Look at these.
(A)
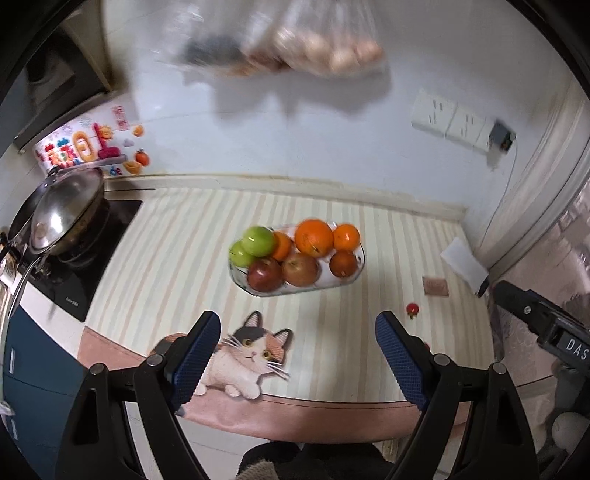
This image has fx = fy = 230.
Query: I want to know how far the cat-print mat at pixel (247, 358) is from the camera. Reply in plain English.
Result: The cat-print mat at pixel (247, 358) sits 35.8 centimeters from the camera.
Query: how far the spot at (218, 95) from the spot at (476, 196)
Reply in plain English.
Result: The vector from the spot at (218, 95) to the spot at (476, 196) has a length of 72.6 centimeters.
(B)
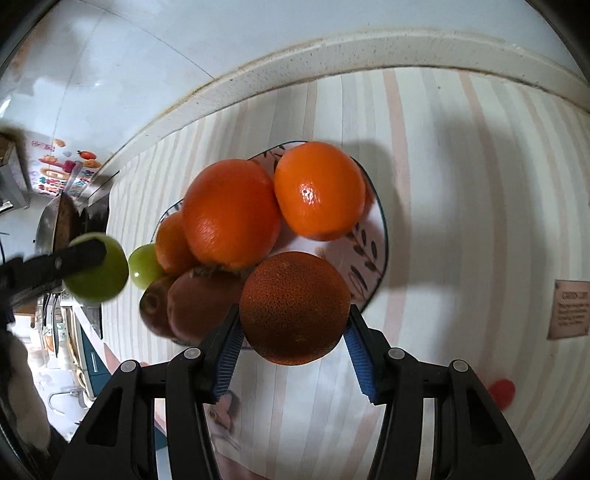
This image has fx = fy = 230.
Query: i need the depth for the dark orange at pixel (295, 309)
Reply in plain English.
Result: The dark orange at pixel (295, 309) is at a depth of 9.1 centimeters.
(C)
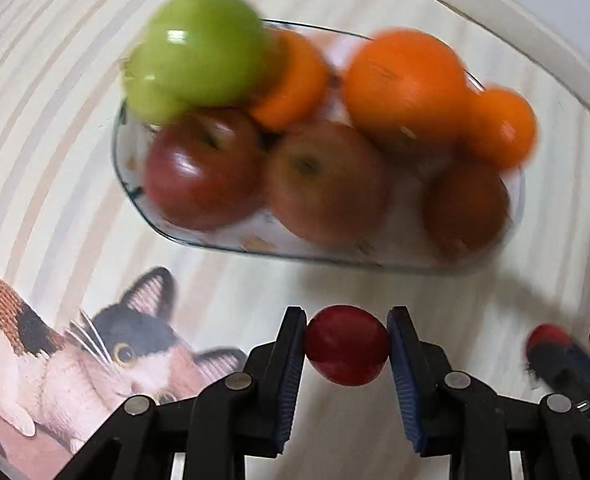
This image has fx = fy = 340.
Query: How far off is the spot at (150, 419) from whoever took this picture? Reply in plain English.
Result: Seen from the camera, the spot at (150, 419) lies at a depth of 7.0 centimeters.
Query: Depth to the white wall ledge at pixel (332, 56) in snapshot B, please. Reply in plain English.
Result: The distance from the camera to the white wall ledge at pixel (332, 56) in snapshot B is 16.7 centimeters.
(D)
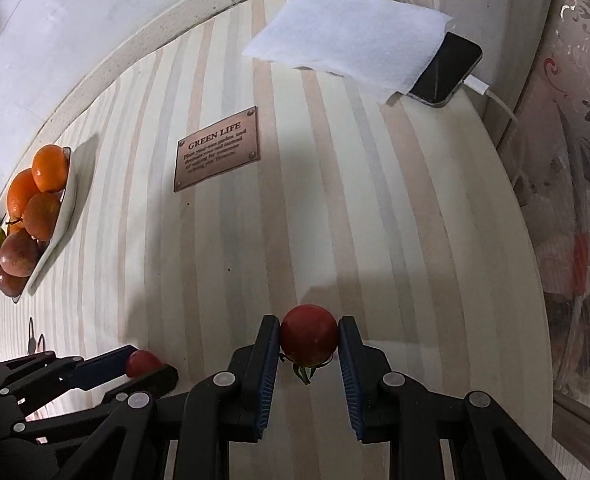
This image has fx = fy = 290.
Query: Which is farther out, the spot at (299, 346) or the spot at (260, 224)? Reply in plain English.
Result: In this photo, of the spot at (299, 346) and the spot at (260, 224), the more distant one is the spot at (260, 224).
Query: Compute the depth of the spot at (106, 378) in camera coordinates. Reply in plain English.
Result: From where the picture was taken, the spot at (106, 378) is about 14.3 centimeters away.
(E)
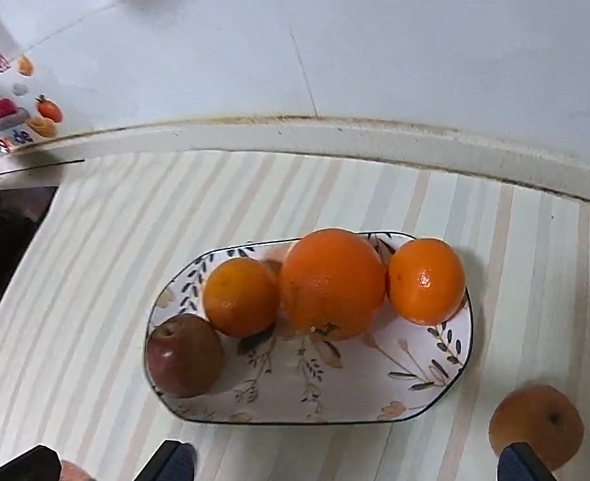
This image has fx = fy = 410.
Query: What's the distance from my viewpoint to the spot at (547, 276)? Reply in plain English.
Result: The z-distance from the camera to the spot at (547, 276) is 30.3 centimeters.
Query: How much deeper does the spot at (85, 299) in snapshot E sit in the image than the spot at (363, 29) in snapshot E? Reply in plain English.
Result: From the viewpoint, the spot at (85, 299) in snapshot E is farther than the spot at (363, 29) in snapshot E by approximately 12.6 centimeters.
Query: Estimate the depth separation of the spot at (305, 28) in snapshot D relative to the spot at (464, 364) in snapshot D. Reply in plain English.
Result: The spot at (305, 28) in snapshot D is more remote from the camera than the spot at (464, 364) in snapshot D by 7.1 centimeters.
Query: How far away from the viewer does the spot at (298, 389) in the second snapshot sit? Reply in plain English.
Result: The camera is separated from the spot at (298, 389) in the second snapshot by 17.4 centimeters.
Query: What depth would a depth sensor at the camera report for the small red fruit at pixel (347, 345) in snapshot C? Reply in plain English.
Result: The estimated depth of the small red fruit at pixel (347, 345) in snapshot C from the camera is 10.9 centimeters.
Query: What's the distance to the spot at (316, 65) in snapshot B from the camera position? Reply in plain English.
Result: Relative to the camera, the spot at (316, 65) in snapshot B sits at a depth of 18.2 centimeters.
